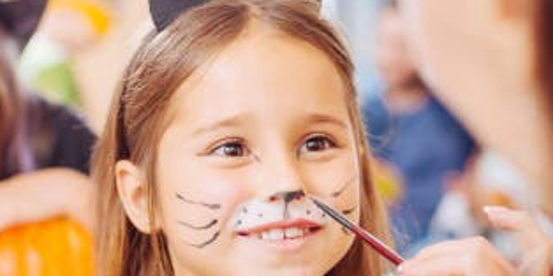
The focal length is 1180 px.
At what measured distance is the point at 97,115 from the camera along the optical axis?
146 inches

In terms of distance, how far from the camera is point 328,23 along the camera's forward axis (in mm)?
976

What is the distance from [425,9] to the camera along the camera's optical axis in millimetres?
545

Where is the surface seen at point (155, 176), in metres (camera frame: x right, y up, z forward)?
(-0.10, -0.03, 0.93)

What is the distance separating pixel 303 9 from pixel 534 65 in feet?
1.58

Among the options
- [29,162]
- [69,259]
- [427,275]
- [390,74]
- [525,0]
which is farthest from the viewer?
[390,74]

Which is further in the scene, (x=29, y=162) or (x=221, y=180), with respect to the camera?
(x=29, y=162)

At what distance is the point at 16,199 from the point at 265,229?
463mm

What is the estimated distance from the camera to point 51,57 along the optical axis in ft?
8.40

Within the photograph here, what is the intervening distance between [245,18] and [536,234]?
0.97ft

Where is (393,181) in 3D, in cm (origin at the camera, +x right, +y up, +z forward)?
(27, -10, 271)

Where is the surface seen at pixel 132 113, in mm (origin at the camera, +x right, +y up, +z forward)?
(-117, 20, 960)

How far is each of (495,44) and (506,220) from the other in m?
0.48

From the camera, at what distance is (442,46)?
0.54 metres

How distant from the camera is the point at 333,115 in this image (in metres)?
0.92

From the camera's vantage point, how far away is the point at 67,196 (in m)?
1.26

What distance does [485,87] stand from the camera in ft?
1.76

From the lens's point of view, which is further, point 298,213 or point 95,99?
point 95,99

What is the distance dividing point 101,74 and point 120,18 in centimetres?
26

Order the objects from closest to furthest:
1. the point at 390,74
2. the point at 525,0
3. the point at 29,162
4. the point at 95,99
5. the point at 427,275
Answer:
1. the point at 525,0
2. the point at 427,275
3. the point at 29,162
4. the point at 390,74
5. the point at 95,99

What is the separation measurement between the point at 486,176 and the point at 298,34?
2.15 metres

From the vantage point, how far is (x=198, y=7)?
954mm

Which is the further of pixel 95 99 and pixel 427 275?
pixel 95 99
